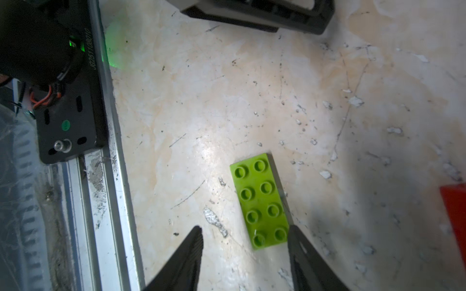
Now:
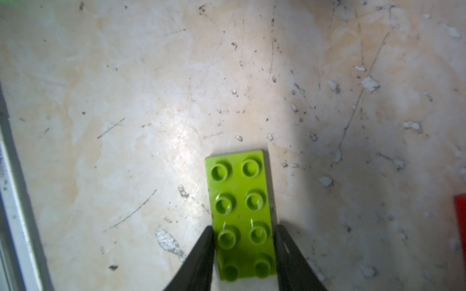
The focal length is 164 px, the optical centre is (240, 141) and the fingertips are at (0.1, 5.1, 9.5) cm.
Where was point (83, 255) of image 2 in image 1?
[158, 224]
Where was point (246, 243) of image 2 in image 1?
[266, 218]
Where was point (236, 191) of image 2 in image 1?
[253, 184]
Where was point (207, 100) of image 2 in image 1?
[238, 119]
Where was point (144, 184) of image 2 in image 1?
[196, 176]
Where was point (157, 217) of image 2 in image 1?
[205, 199]
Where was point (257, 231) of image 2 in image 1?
[272, 208]
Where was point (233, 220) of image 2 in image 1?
[254, 204]
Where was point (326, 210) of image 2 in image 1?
[327, 197]
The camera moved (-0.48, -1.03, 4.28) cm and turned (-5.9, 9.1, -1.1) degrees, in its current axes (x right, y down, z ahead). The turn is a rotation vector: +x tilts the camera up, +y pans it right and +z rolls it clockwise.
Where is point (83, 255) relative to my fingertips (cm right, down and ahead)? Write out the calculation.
Same point in image 1: (158, 224)
Lens distortion: small
Corrected for the turn = (158, 224) rotated by (5.9, -9.1, 1.1) degrees = (126, 209)
Parallax in y = 209 - 255 = -46 px
Pixels from centre = 209 - 141 = 68 px
Depth = (focal length * move down - pixels from centre * move ahead) / parallax = (164 * (-1.03) - 68 * 4.28) / (-46) = (-168.92 - 291.04) / (-46) = -459.96 / (-46) = 10.0 cm
Right of the camera ~ -9.6 cm
Down from the camera ~ 6.5 cm
From the fingertips = (right, down, depth) - fingertips = (-9.6, 6.5, 10.0) - (0.1, 5.1, 9.5) = (-9.7, 1.4, 0.5) cm
Would the fingertips close on that exact spot? no
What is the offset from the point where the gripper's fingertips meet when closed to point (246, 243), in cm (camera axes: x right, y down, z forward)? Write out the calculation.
Same point in image 1: (266, 218)
Lens distortion: small
Corrected for the turn = (266, 218) rotated by (5.9, -9.1, 1.1) degrees = (238, 198)
Parallax in y = 198 - 243 = -45 px
Pixels from centre = 198 - 141 = 57 px
Depth = (focal length * move down - pixels from centre * move ahead) / parallax = (164 * (-1.03) - 57 * 4.28) / (-45) = (-168.92 - 243.96) / (-45) = -412.88 / (-45) = 9.2 cm
Right of the camera ~ 0.3 cm
Down from the camera ~ 5.3 cm
From the fingertips = (right, down, depth) - fingertips = (0.3, 5.3, 9.2) - (0.1, 5.1, 9.5) = (0.2, 0.2, -0.3) cm
Would the fingertips close on that exact spot? yes
